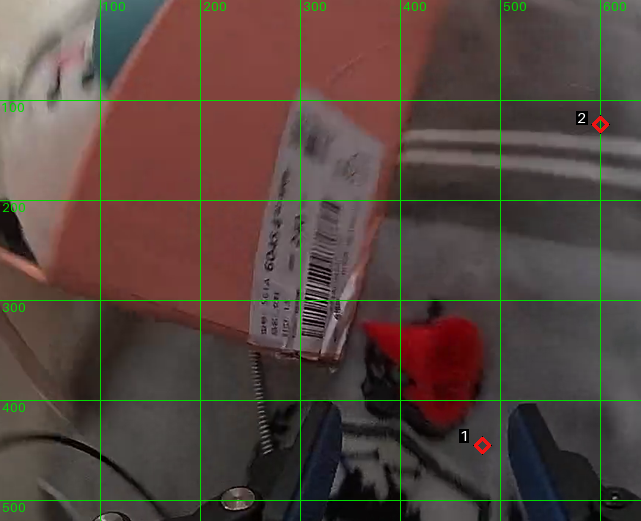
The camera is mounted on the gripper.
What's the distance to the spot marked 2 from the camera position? approx. 140 millimeters
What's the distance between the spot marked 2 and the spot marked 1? approx. 126 millimeters
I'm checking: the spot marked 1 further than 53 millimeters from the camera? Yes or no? yes
